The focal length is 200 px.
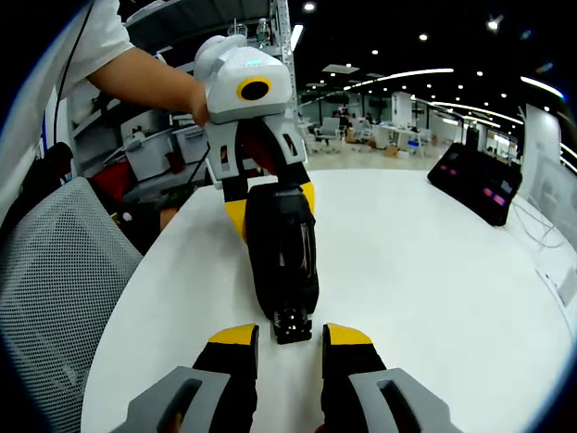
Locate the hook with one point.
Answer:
(290, 326)

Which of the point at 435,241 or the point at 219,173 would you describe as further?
the point at 435,241

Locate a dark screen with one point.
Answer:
[478, 182]

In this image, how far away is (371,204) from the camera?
31.7 centimetres

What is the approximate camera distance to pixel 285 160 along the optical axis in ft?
0.625

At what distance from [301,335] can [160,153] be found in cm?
129.8

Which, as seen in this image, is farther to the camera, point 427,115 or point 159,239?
point 427,115

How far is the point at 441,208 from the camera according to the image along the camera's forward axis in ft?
0.937

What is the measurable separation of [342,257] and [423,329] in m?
0.119

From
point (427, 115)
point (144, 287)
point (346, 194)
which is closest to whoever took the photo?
point (144, 287)

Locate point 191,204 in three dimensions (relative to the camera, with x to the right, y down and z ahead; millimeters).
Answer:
(-209, -28, 386)

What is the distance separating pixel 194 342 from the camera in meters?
0.124

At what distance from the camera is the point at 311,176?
467 millimetres

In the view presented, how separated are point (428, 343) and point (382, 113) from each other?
20.985ft

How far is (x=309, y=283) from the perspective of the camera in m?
0.135

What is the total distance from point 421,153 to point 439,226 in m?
4.228

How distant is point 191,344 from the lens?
122 millimetres

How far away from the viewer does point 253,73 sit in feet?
0.366

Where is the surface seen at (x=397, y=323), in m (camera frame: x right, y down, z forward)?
(0.091, 0.087, 0.127)
